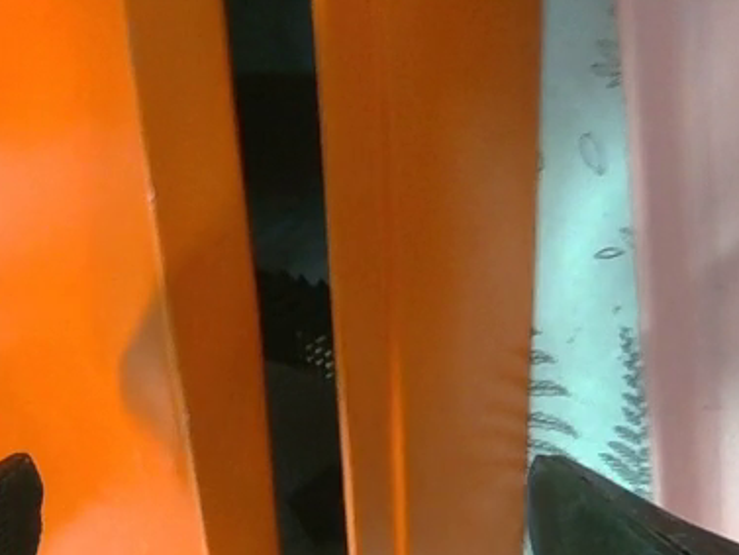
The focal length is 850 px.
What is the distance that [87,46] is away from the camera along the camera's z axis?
0.420ft

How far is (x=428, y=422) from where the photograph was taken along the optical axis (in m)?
0.156

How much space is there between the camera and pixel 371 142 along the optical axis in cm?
13.0

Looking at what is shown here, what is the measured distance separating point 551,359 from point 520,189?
0.040 m

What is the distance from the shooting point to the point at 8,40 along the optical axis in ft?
0.477

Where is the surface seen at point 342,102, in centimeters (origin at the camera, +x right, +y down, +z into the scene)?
(-0.4, -2.5, 12.4)

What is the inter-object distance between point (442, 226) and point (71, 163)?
0.211 ft

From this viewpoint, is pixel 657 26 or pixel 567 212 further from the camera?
pixel 567 212

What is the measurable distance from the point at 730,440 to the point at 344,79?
102 mm

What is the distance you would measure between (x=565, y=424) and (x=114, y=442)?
98 mm

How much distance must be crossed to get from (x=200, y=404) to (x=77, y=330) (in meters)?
0.034

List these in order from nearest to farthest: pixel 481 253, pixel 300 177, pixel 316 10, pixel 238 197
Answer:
pixel 316 10 < pixel 238 197 < pixel 481 253 < pixel 300 177

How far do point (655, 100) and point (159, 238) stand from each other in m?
0.090

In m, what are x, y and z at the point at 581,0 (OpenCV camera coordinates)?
(0.037, -0.049, 0.162)

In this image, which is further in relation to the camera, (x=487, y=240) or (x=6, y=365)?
(x=6, y=365)

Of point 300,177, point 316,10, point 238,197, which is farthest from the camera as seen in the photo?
point 300,177

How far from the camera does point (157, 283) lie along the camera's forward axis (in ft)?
0.442

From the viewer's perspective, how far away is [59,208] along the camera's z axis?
0.150m

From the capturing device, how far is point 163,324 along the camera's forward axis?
0.137 meters

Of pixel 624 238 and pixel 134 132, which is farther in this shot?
pixel 624 238

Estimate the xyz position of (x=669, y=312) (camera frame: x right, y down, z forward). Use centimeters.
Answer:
(5.6, 0.7, 16.6)

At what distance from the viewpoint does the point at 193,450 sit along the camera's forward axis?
0.144 m

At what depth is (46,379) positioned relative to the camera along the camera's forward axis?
7.05 inches
